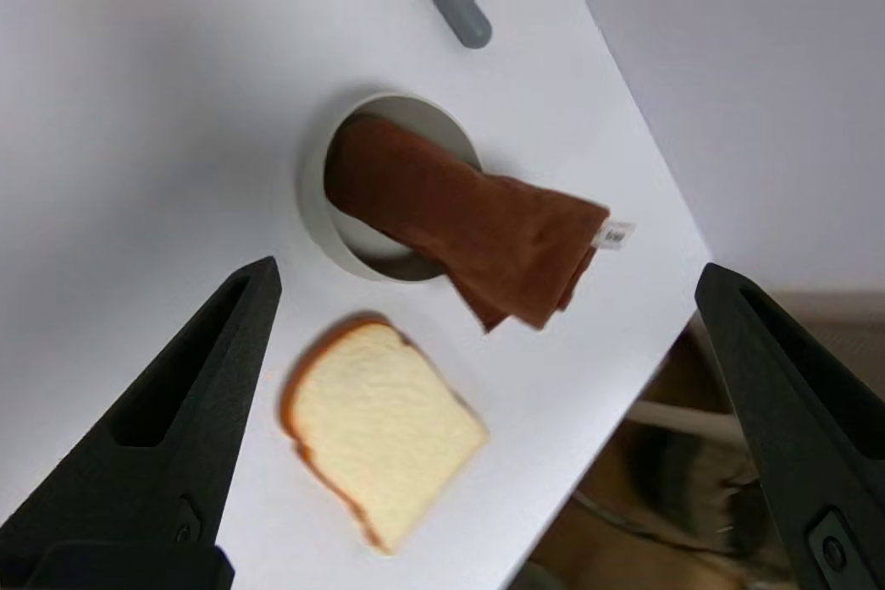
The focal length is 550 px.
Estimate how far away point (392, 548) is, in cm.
36.9
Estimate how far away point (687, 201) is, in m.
0.595
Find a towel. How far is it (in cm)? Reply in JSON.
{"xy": [478, 223], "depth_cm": 30.8}
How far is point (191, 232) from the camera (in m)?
0.326
